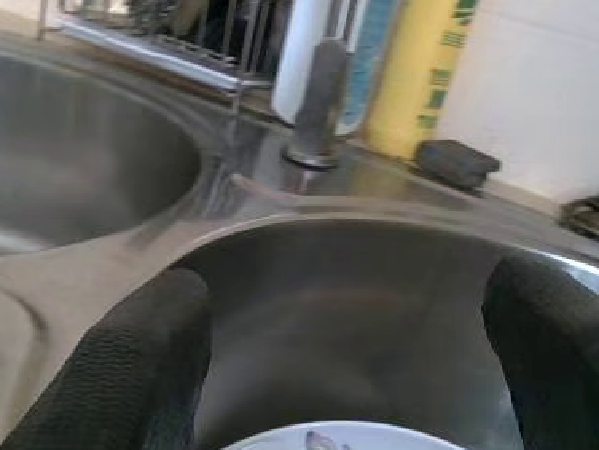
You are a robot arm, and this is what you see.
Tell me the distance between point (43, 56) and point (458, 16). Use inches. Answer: 12.7 in
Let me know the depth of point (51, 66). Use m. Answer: 0.508 m
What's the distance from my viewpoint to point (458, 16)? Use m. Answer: 0.484 m
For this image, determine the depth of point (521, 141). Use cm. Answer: 50.5 cm
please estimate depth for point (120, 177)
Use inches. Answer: 19.2 in
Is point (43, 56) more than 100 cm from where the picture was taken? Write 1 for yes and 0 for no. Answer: 0
